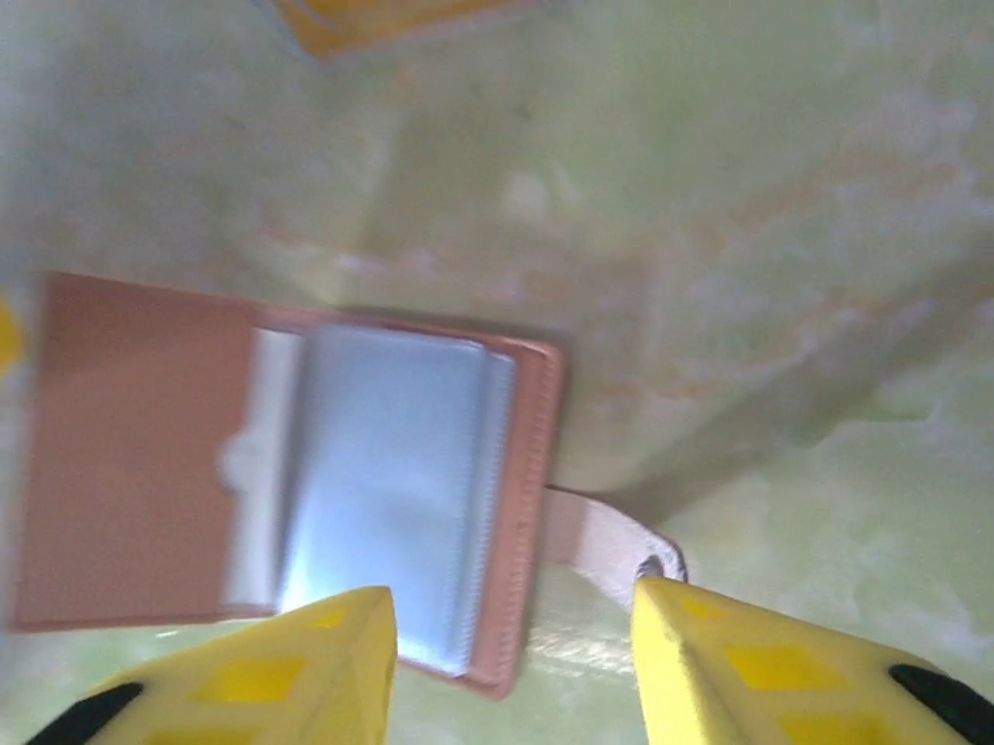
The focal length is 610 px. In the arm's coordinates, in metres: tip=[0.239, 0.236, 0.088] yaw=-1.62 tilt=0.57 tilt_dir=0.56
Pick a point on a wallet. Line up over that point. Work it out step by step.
Wallet: pixel (243, 458)
Where the gripper would land: (611, 506)
Error right in the picture ≈ -0.117 m
Error up in the picture ≈ 0.013 m
Picture right, in the arm's axes = (cos(yaw), sin(yaw)) = (cos(-1.62), sin(-1.62)) = (-0.049, -0.999)
Picture up, in the arm's axes = (-sin(yaw), cos(yaw)) = (0.999, -0.049)
Move = error right · picture right + error up · picture up = -0.117 · (-0.049, -0.999) + 0.013 · (0.999, -0.049) = (0.019, 0.116) m
Goal = tip + move = (0.239, 0.236) + (0.019, 0.116) = (0.258, 0.352) m
Length of the move = √(0.019² + 0.116²) = 0.118 m
Already lined up (within 0.02 m)? 0.118 ≥ 0.02, so no
